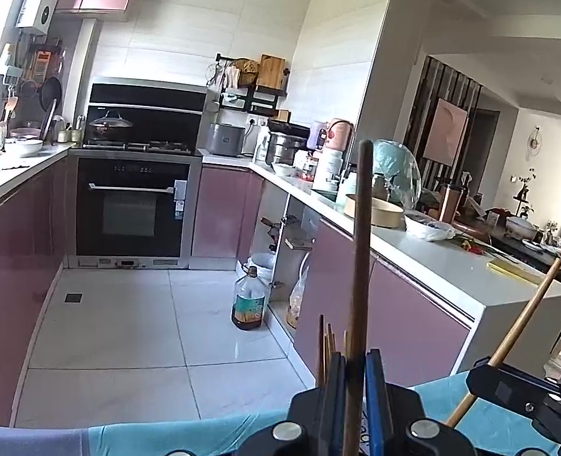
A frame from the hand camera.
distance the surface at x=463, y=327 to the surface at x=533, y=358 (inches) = 19
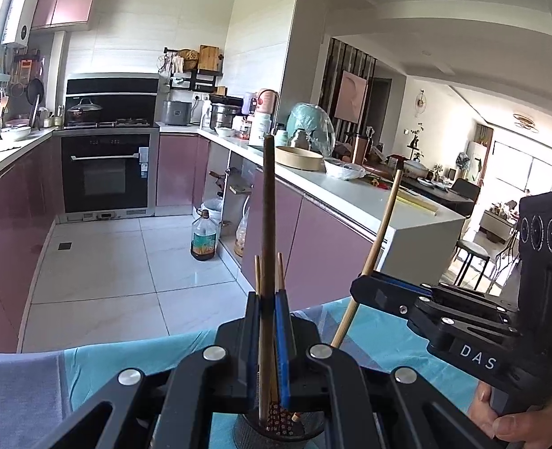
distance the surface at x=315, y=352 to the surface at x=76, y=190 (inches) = 94
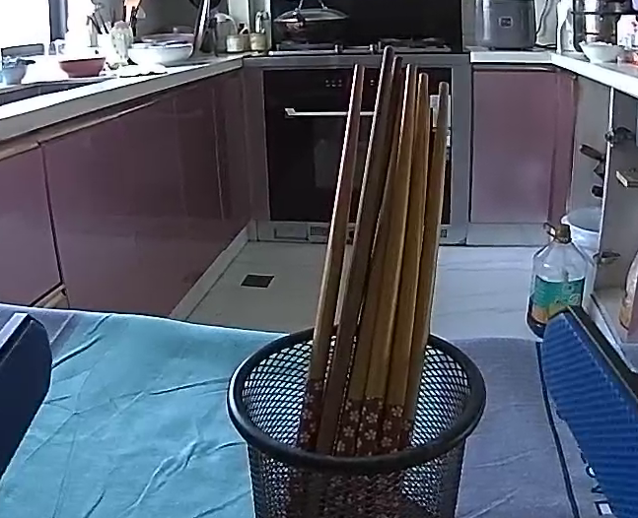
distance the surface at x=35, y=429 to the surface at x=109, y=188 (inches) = 45
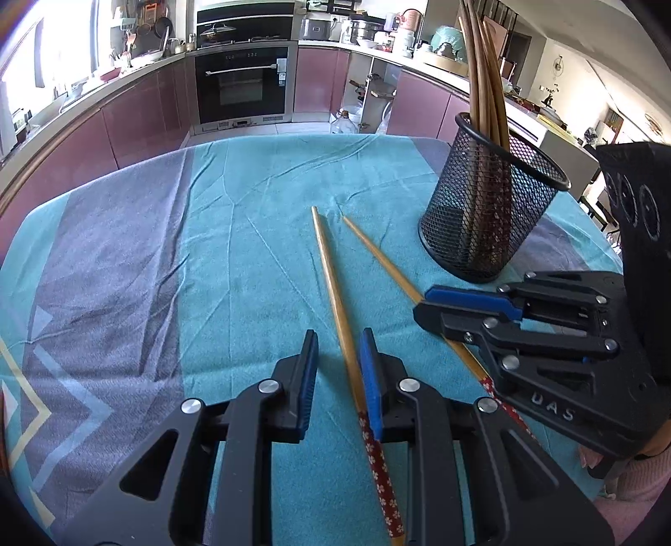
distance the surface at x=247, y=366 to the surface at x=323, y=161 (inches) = 8
